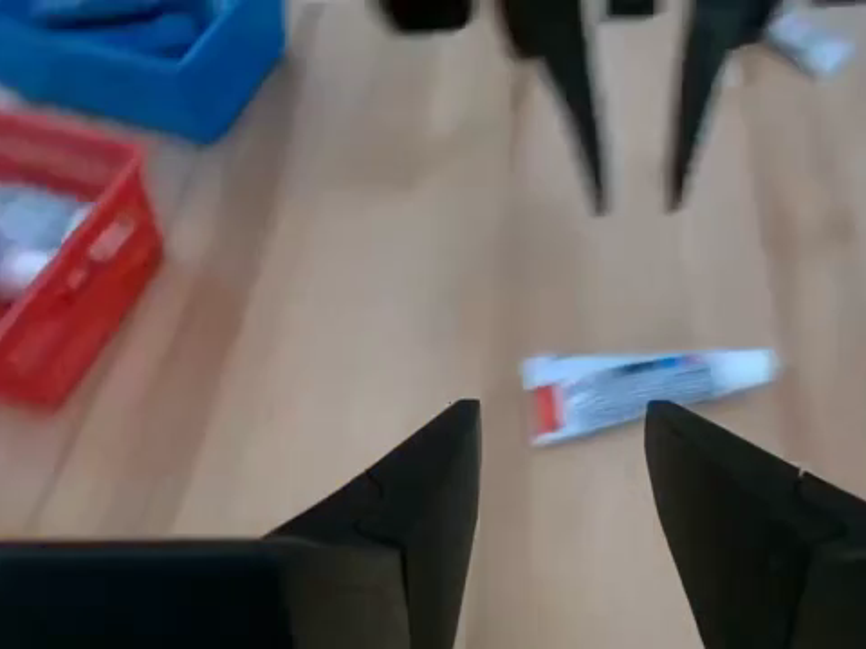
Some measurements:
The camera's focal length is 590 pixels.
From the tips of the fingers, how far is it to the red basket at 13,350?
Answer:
I'd put it at 20.0 centimetres.
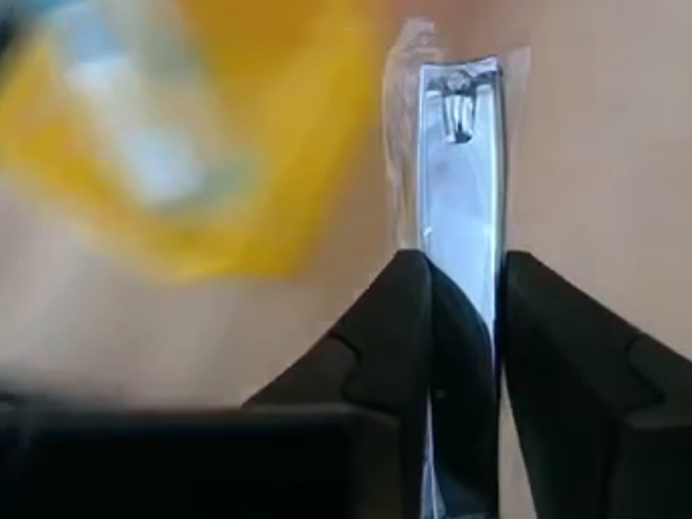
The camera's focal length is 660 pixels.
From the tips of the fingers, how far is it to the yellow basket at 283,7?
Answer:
I'd put it at 17.3 centimetres.
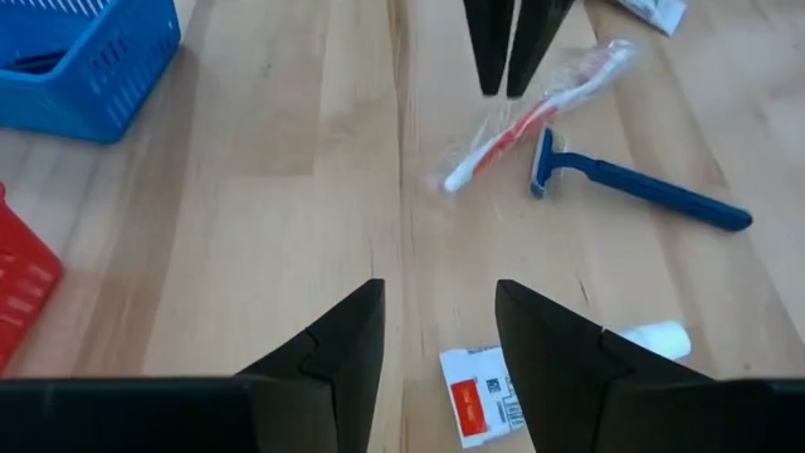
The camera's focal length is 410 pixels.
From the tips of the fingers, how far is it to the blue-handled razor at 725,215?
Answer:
I'd put it at 18.5 centimetres.
